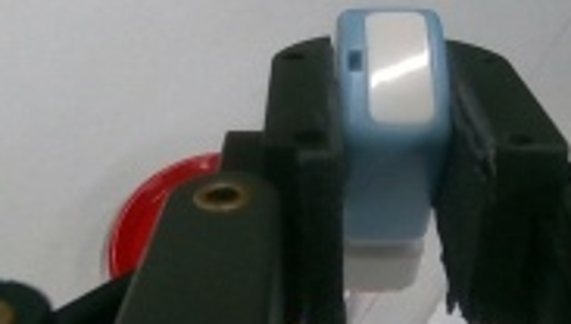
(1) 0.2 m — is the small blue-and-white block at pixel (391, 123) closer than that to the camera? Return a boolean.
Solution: true
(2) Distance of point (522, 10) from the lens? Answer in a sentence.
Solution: That's 0.330 m.
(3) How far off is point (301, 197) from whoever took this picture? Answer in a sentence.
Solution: I'd estimate 0.084 m.
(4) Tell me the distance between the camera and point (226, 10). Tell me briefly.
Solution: 0.306 m from the camera.
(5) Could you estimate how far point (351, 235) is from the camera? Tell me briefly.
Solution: 0.111 m.
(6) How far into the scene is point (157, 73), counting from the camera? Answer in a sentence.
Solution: Its depth is about 0.278 m.
